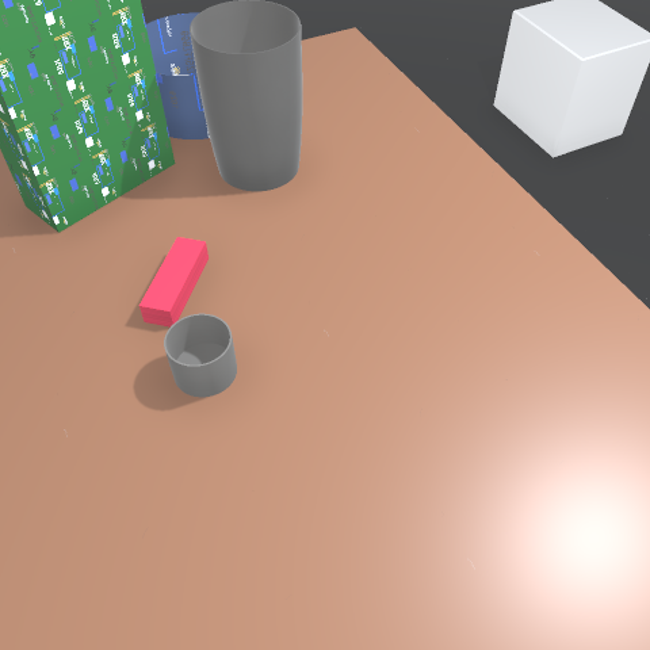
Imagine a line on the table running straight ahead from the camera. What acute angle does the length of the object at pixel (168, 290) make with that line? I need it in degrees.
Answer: 14 deg
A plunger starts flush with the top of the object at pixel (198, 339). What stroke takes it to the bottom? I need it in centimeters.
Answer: 3.4 cm
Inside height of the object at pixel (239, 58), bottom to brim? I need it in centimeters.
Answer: 14.6 cm
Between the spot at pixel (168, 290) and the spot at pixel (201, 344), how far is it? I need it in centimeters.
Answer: 5.6 cm
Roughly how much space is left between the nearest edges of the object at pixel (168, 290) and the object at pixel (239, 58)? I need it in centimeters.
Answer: 9.6 cm
